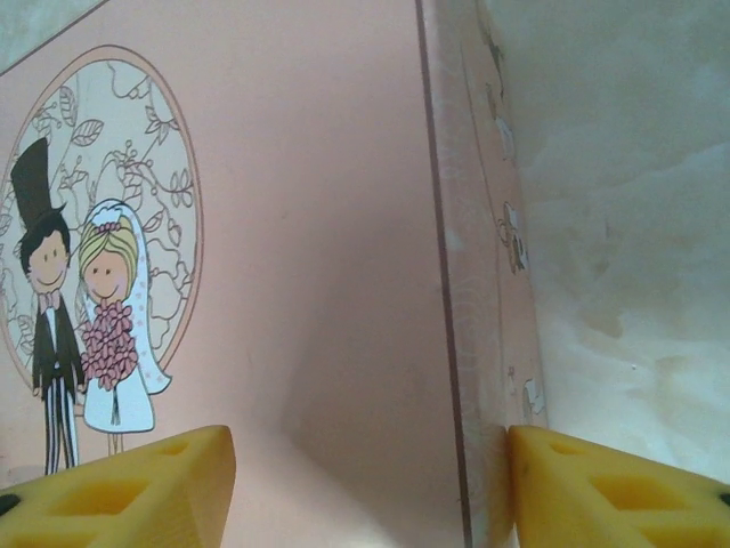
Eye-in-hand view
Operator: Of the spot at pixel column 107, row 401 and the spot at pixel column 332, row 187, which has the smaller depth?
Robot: spot at pixel column 332, row 187
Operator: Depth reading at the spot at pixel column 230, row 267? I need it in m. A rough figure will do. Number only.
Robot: 0.11
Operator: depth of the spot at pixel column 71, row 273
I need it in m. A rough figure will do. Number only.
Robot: 0.15
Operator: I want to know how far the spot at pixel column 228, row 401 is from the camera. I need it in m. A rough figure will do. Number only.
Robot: 0.11
